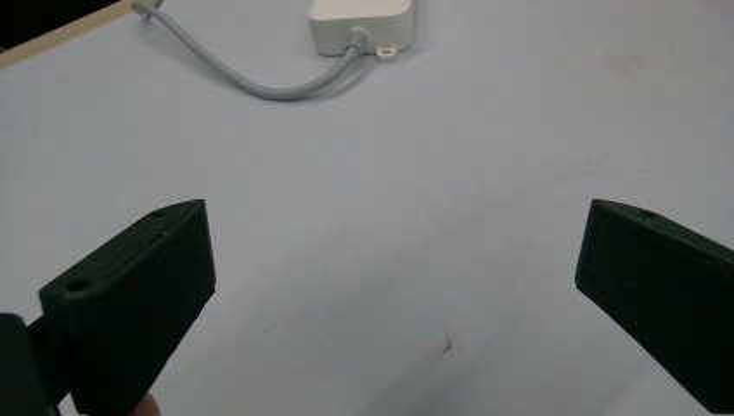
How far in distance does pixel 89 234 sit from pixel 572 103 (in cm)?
28.1

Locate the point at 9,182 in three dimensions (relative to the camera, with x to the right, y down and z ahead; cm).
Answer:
(-23.3, -1.7, 24.3)

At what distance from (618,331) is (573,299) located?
0.061 ft

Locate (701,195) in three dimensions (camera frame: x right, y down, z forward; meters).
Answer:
(0.152, -0.006, 0.169)

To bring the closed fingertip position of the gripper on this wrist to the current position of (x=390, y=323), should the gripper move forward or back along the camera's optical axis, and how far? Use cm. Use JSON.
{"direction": "forward", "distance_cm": 4.5}

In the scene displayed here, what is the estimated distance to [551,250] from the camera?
16.4cm

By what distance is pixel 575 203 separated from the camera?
0.575 feet

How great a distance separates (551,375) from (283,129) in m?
0.19

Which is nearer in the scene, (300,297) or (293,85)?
(300,297)

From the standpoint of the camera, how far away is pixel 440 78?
239 millimetres

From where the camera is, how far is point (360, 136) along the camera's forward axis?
220 millimetres

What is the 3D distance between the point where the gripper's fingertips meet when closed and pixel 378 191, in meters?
0.09

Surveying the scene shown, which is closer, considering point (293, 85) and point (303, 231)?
point (303, 231)

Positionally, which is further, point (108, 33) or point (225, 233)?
point (108, 33)

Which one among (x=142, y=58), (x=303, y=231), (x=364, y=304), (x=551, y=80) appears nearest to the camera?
(x=364, y=304)

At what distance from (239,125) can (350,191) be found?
0.315ft

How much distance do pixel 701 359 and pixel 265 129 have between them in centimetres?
22.4

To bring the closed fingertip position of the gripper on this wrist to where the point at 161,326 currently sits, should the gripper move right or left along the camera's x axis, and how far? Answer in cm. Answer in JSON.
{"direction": "left", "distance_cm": 5.0}

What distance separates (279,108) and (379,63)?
0.247 ft

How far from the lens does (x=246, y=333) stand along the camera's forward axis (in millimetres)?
163

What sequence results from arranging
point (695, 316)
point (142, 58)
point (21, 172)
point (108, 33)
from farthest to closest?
point (108, 33)
point (142, 58)
point (21, 172)
point (695, 316)

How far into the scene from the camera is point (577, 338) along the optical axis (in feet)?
0.47

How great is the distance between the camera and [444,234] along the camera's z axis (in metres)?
0.18

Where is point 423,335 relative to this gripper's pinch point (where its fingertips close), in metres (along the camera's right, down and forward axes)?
(0.013, 0.049, 0.040)

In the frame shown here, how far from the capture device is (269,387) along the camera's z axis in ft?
0.49

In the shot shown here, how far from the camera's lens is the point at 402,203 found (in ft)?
0.62

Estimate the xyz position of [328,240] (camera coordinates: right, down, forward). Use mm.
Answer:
(-19, 15, 184)
